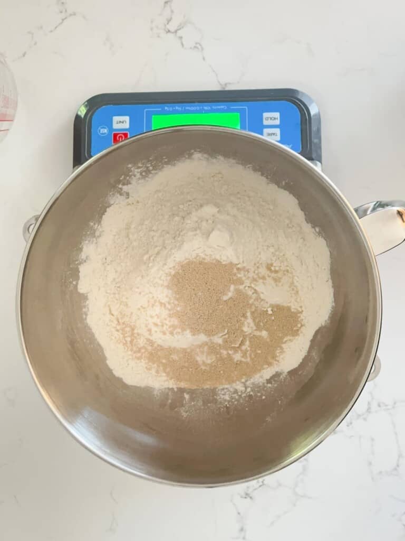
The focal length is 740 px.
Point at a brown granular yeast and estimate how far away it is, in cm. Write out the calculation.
Pixel: (221, 323)
Endpoints: (126, 345), (300, 313)
Apparent span = sqrt((300 - 126)^2 + (345 - 313)^2) = 177 px
True span: about 13.7 cm
Depth = focal length * true span / apparent span = 740 * 13.7 / 177 = 57.3 cm
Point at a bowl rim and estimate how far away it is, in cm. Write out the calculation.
Pixel: (283, 151)
Endpoints: (53, 411), (342, 195)
Apparent span = sqrt((342 - 53)^2 + (411 - 195)^2) = 361 px
True span: about 23.7 cm
Depth = focal length * true span / apparent span = 740 * 23.7 / 361 = 48.6 cm
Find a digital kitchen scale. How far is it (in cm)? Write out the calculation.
Pixel: (199, 110)
Endpoints: (75, 118), (317, 116)
Apparent span = sqrt((317 - 75)^2 + (118 - 116)^2) = 242 px
True span: about 18.9 cm
Depth = focal length * true span / apparent span = 740 * 18.9 / 242 = 57.8 cm
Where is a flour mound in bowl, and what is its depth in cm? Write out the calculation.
Pixel: (203, 277)
Endpoints: (77, 283), (328, 274)
Apparent span = sqrt((328 - 77)^2 + (283 - 274)^2) = 251 px
True span: about 19.0 cm
Depth = focal length * true span / apparent span = 740 * 19.0 / 251 = 56.0 cm
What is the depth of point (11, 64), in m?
0.60
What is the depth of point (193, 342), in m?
0.57
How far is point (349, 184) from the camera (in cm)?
58.4
